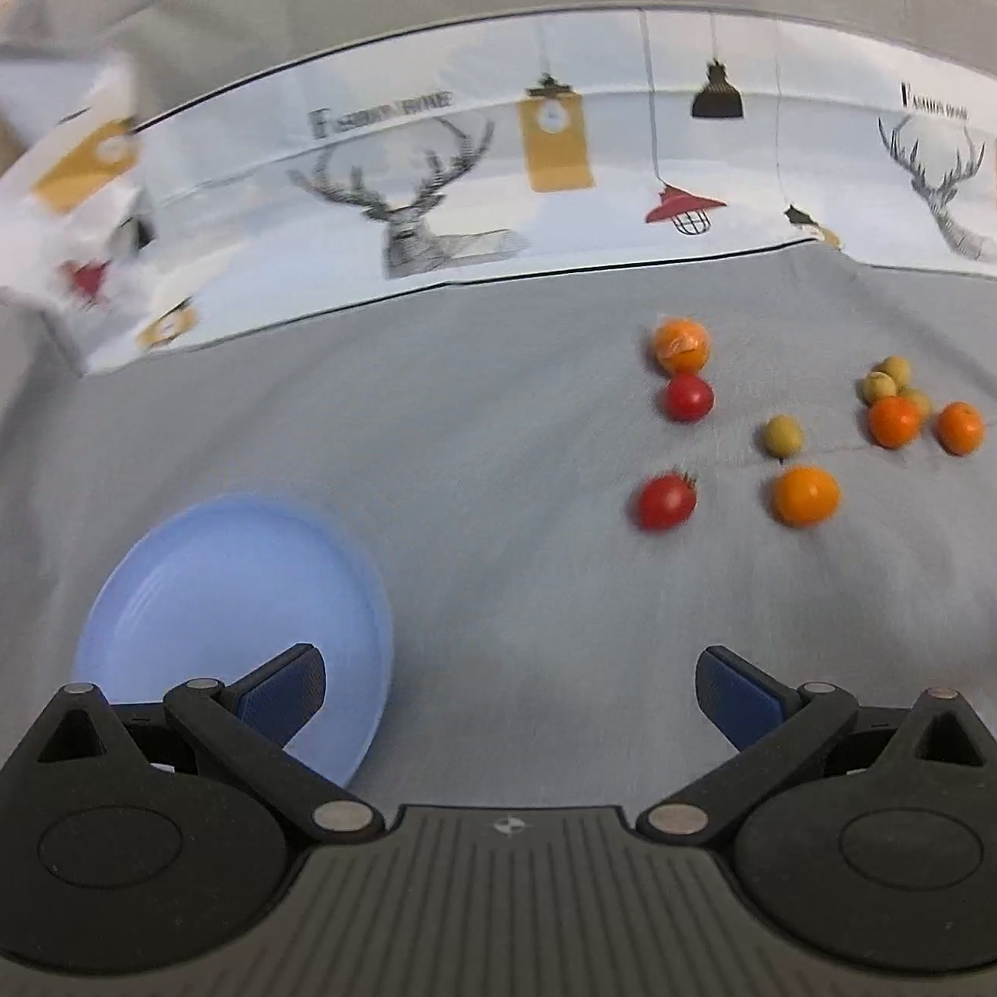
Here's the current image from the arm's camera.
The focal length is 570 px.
1. Camera distance of the tomato at x=669, y=496?
[A] 29.5 cm
[B] 8.9 cm
[C] 16.2 cm
A
2. Camera distance of the grey cloth at x=482, y=430?
[A] 35.1 cm
[B] 71.2 cm
A
3. Camera distance of the light blue plate?
[A] 13.9 cm
[B] 6.5 cm
[C] 3.1 cm
[D] 29.5 cm
D
4. Set the gripper width for the tomato at x=669, y=496: how wide is it?
[A] 1.2 cm
[B] 2.0 cm
[C] 0.8 cm
[D] 3.2 cm
D
